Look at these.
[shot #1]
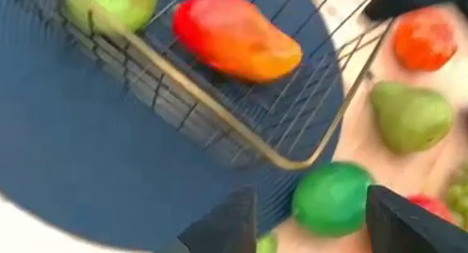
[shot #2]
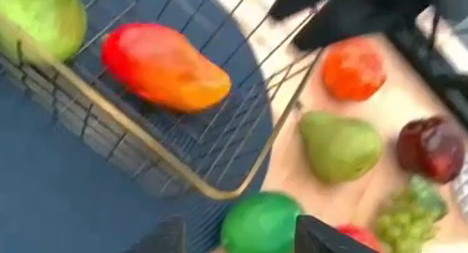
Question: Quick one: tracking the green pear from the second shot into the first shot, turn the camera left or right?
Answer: right

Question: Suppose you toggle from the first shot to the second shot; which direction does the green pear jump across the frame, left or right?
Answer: left

